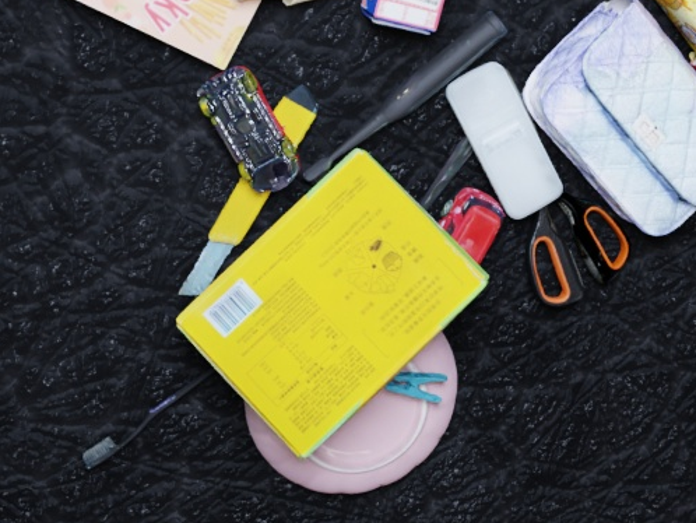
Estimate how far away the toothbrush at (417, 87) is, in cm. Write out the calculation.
Edges: (309, 181), (501, 19)
Real size across the line of sight ~ 21.3 cm
Size in pixels = sqrt((501 - 309)**2 + (181 - 19)**2) = 251 px
Focal length ~ 1280 px
Depth = focal length * real size / size in pixels = 1280 * 21.3 / 251 = 108.6 cm
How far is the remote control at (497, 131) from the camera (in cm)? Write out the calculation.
Edges: (470, 70), (539, 210)
Real size across the line of sight ~ 13.5 cm
Size in pixels = sqrt((539 - 470)**2 + (210 - 70)**2) = 156 px
Depth = focal length * real size / size in pixels = 1280 * 13.5 / 156 = 110.8 cm
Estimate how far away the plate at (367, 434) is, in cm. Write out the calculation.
Edges: (256, 447), (457, 371)
Real size across the line of sight ~ 19.0 cm
Size in pixels = sqrt((457 - 256)**2 + (447 - 371)**2) = 215 px
Depth = focal length * real size / size in pixels = 1280 * 19.0 / 215 = 113.1 cm
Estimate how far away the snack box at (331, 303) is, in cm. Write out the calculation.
Edges: (237, 392), (426, 210)
Real size across the line of sight ~ 21.7 cm
Size in pixels = sqrt((426 - 237)**2 + (392 - 210)**2) = 262 px
Depth = focal length * real size / size in pixels = 1280 * 21.7 / 262 = 106.0 cm
